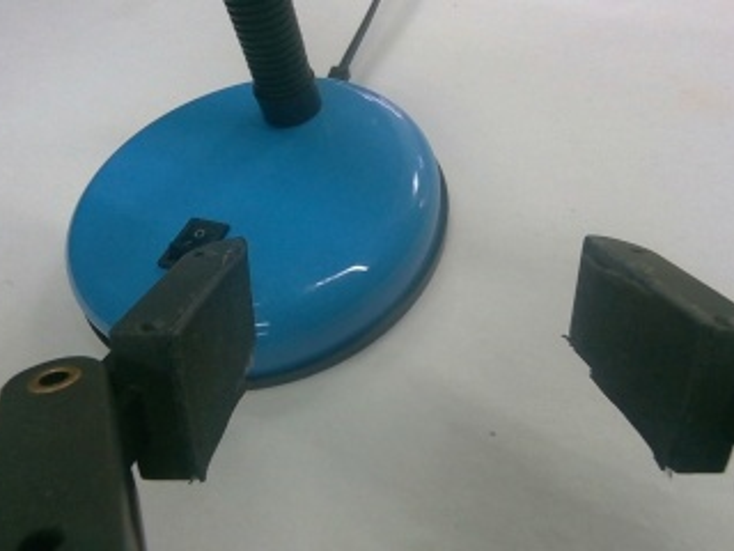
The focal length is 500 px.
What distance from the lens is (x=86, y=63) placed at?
12.01 inches

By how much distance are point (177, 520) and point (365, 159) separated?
0.414 ft

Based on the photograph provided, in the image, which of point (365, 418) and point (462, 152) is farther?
point (462, 152)

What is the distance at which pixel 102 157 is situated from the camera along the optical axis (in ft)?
0.798

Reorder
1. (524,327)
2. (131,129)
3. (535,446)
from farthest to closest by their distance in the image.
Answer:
(131,129) → (524,327) → (535,446)

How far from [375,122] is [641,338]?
0.440 feet

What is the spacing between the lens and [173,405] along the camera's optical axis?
0.070m

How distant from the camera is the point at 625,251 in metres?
0.091

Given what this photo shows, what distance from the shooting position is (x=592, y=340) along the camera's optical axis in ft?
0.308

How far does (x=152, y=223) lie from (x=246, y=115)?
0.200ft

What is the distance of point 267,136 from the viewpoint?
192 millimetres

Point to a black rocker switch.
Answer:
(196, 239)

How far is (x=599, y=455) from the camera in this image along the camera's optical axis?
13.1cm

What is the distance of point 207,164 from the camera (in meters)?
0.187

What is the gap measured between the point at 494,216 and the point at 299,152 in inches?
2.99

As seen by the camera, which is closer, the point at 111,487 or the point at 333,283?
the point at 111,487

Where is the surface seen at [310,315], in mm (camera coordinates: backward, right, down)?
(-147, -16, 12)

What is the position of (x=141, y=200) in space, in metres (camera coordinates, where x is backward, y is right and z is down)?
(-0.180, -0.081, -0.027)
